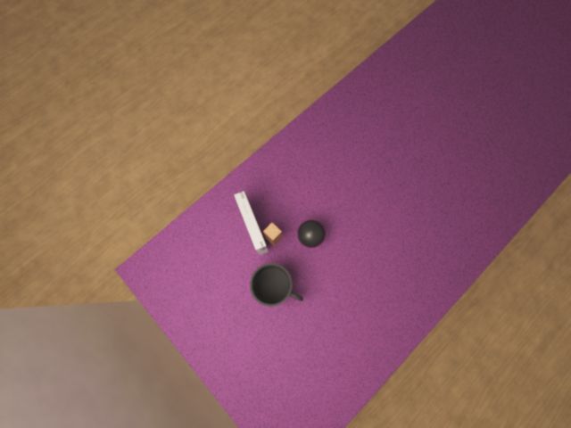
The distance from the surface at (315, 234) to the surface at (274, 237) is 0.093 meters.
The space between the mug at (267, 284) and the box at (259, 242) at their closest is 0.031 meters.
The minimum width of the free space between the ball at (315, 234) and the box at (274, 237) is 0.035 meters.
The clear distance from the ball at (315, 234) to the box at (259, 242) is 0.073 meters.
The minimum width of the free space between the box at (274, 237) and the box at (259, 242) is 0.007 meters.
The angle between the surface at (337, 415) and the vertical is 90 degrees.
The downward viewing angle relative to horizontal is 76 degrees.
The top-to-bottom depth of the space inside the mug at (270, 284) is 0.072 meters.
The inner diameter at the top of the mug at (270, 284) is 0.078 meters.
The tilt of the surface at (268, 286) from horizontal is 0 degrees.
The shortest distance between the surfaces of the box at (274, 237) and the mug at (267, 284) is 0.046 meters.
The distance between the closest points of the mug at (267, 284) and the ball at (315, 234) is 0.069 meters.
